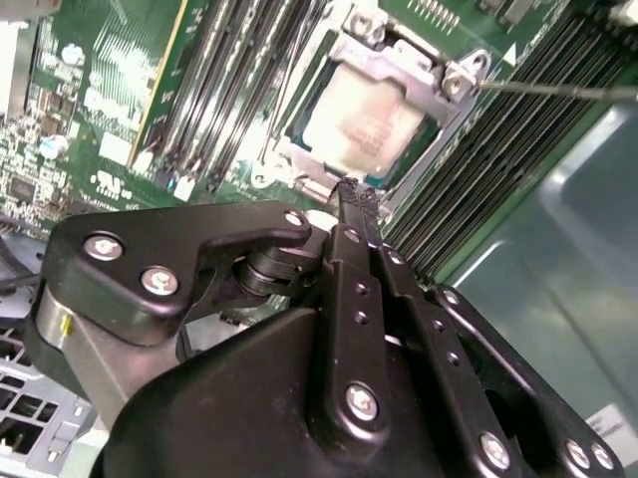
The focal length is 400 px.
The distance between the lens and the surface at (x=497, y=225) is 20.5cm.
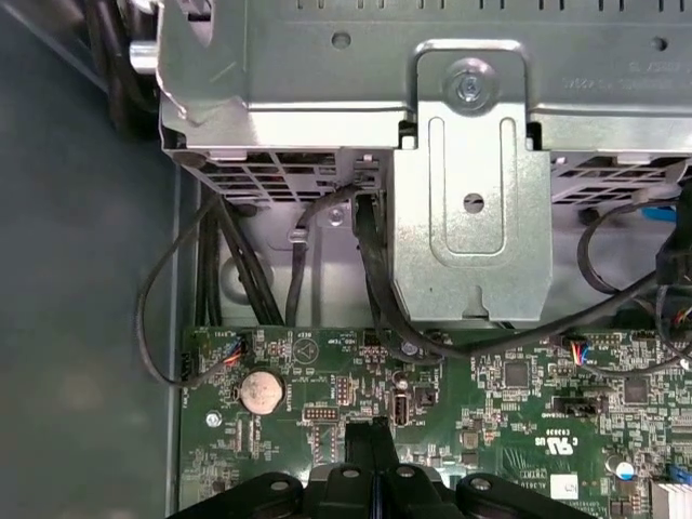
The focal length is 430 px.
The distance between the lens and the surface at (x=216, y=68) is 12.9cm.
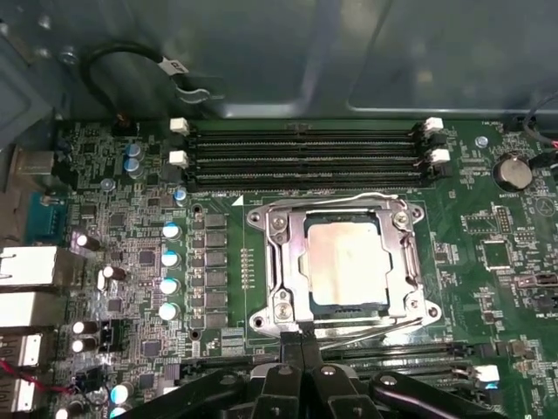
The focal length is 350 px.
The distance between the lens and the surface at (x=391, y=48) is 16.4cm.
